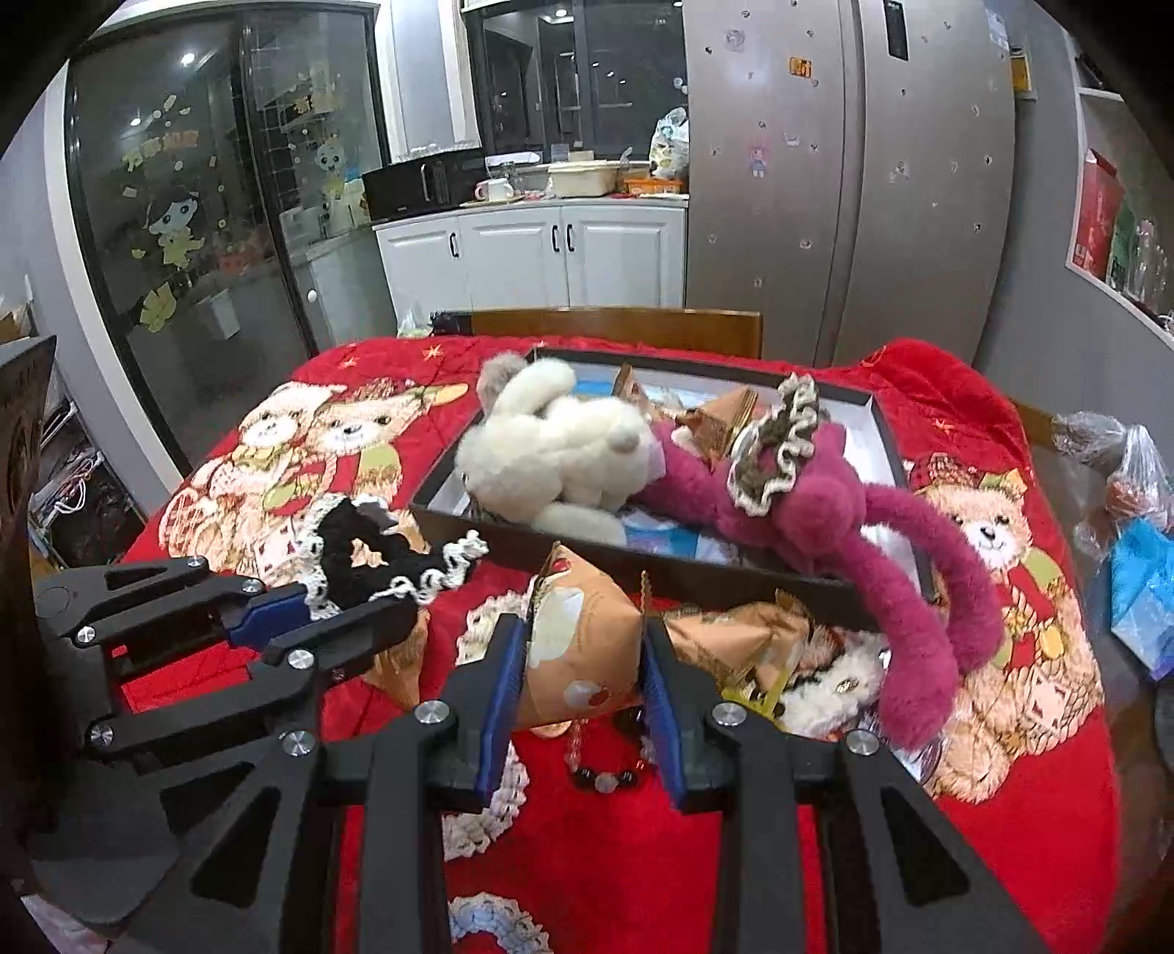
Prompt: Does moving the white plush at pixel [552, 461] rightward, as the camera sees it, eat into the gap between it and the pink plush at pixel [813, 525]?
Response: yes

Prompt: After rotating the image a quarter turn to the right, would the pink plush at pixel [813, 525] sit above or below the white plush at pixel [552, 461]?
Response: below

